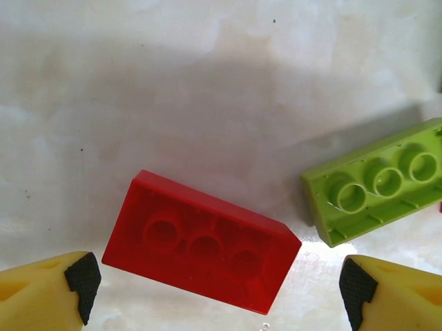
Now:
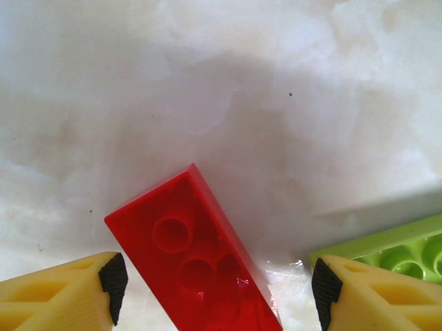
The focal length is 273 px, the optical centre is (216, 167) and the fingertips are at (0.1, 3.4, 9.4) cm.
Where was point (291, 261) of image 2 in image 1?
[283, 185]
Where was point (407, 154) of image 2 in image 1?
[379, 76]
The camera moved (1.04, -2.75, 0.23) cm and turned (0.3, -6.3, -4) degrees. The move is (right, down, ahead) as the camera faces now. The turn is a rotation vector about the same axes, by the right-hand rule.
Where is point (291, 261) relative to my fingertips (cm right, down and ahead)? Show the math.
Same point in image 1: (283, 185)
Lens distortion: small
Without the rotation = (283, 185) rotated by (-0.3, 6.3, 4) degrees = (314, 193)
Disparity in y = 193 − 261 = -68 px
Pixels from centre = 193 − 167 = 26 px
Depth = (focal length × move down − pixels from centre × move ahead) ÷ disparity = (273 × (-2.75) − 26 × 0.23) ÷ (-68) = (-750.75 − 5.98) ÷ (-68) = -756.73 ÷ (-68) = 11.1 cm
Right of the camera = (x − centre x) × depth ÷ focal length = (291 − 216) × 11.1 ÷ 273 = 3.0 cm
Down from the camera = (y − centre y) × depth ÷ focal length = (261 − 167) × 11.1 ÷ 273 = 3.8 cm
From the fingertips = (right, down, depth) − fingertips = (3.0, 3.8, 11.1) − (0.1, 3.4, 9.4) = (2.9, 0.4, 1.7) cm
Is that point where the fingertips would close? maybe
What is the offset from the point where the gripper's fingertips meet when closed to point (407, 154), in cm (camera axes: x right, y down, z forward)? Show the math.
Same point in image 1: (379, 76)
Lens distortion: small
Without the rotation = (379, 76) rotated by (-0.3, 6.3, 4) degrees = (429, 84)
Disparity in y = 84 − 154 = -70 px
Pixels from centre = 84 − 167 = -83 px
Depth = (focal length × move down − pixels from centre × move ahead) ÷ disparity = (273 × (-2.75) − (-83) × 0.23) ÷ (-70) = (-750.75 − (-19.09)) ÷ (-70) = -731.66 ÷ (-70) = 10.5 cm
Right of the camera = (x − centre x) × depth ÷ focal length = (407 − 216) × 10.5 ÷ 273 = 7.3 cm
Down from the camera = (y − centre y) × depth ÷ focal length = (154 − 167) × 10.5 ÷ 273 = -0.5 cm
From the fingertips = (right, down, depth) − fingertips = (7.3, -0.5, 10.5) − (0.1, 3.4, 9.4) = (7.2, -3.9, 1.1) cm
Is that point where the fingertips would close? no
